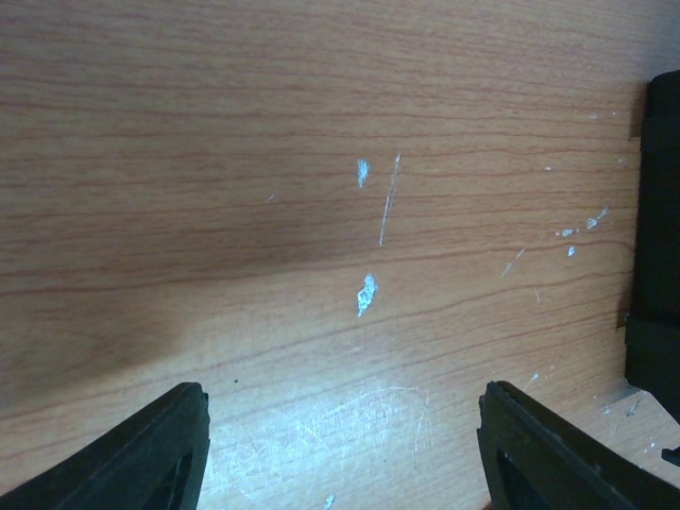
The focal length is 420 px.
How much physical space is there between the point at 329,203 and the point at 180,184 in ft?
0.139

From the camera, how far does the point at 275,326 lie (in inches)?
4.79

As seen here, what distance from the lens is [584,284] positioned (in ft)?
0.602

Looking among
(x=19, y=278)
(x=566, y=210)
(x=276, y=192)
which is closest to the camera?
(x=19, y=278)

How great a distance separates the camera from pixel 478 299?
156 mm

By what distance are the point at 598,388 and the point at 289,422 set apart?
159 mm

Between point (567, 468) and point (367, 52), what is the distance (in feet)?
0.372

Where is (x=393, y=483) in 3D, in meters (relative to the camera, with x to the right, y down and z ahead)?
(0.021, 0.083, 0.150)

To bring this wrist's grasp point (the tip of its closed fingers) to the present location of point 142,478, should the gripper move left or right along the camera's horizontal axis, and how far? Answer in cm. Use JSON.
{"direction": "left", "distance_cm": 3.3}

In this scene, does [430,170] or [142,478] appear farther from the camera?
[430,170]

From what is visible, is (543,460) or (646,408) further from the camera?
(646,408)

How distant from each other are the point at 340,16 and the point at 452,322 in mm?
107

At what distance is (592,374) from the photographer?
0.195 m

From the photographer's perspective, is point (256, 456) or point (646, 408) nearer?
point (256, 456)

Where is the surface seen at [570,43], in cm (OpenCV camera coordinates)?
(9.0, -8.3, 15.9)

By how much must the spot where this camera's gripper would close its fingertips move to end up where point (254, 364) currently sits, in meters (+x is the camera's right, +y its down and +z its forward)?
(-0.025, -0.003, 0.025)

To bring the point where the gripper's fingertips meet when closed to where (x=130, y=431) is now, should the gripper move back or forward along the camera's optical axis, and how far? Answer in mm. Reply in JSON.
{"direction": "back", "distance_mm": 27}

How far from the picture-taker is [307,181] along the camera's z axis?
120 mm

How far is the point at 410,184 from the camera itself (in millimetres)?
136

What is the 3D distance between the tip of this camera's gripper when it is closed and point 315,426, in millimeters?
43

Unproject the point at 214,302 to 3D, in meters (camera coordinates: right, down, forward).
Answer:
(-0.033, 0.013, 0.113)

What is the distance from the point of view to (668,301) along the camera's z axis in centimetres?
18.7

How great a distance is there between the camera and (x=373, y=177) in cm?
12.9

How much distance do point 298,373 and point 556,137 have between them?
0.438 ft

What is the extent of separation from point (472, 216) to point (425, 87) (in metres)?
0.047

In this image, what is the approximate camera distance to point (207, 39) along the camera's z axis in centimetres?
10.3

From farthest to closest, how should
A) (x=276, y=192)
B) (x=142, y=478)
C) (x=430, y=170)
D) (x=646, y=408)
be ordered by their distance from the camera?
(x=646, y=408), (x=430, y=170), (x=276, y=192), (x=142, y=478)
